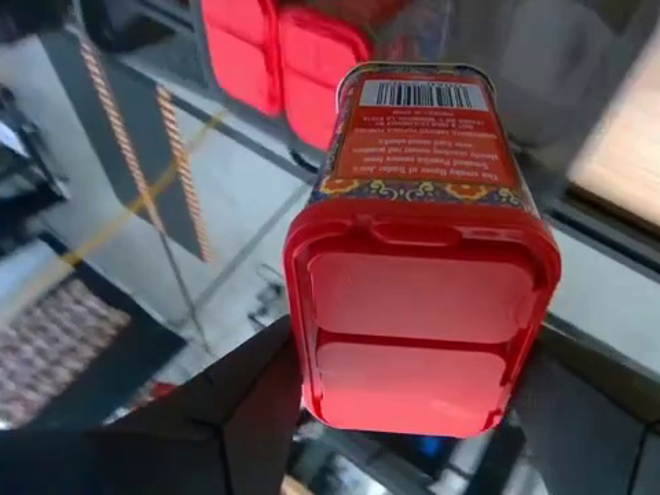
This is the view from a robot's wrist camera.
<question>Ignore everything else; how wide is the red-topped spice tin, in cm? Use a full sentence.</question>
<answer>A gripper closing on the red-topped spice tin needs an opening of about 4.3 centimetres.</answer>
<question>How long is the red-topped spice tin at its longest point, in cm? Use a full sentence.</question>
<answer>Judging from the image, the red-topped spice tin is about 9.3 centimetres long.</answer>
